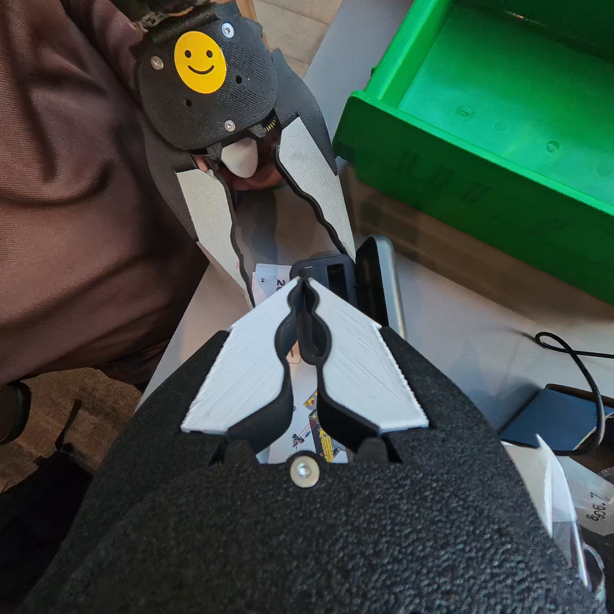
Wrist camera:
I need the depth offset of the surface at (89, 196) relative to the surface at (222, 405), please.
13.0cm
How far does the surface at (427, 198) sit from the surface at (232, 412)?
20.6cm
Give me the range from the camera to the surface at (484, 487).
5.3cm
